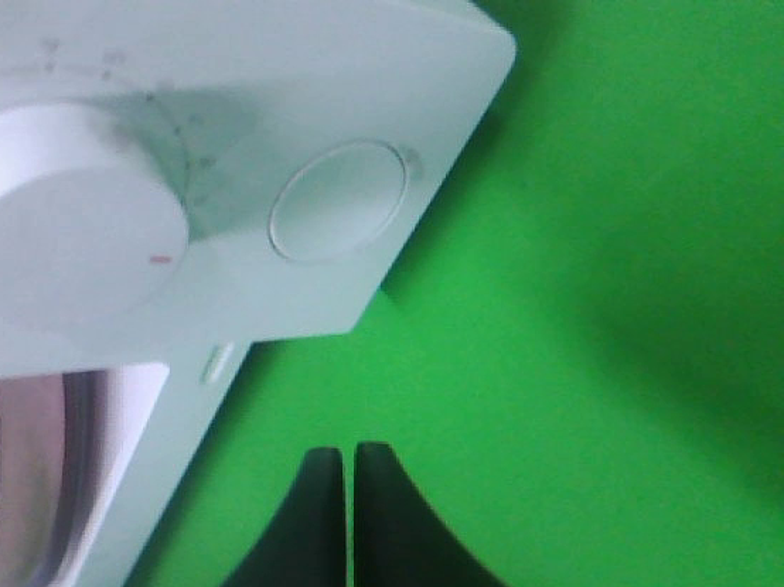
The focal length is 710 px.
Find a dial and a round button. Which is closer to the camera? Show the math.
Dial: at (55, 205), depth ≈ 10.1 cm
Round button: at (334, 202), depth ≈ 14.9 cm
Depths: 10.1 < 14.9
Closer to the camera: dial
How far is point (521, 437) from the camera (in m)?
0.173
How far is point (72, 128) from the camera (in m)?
0.105
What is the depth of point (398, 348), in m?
0.206
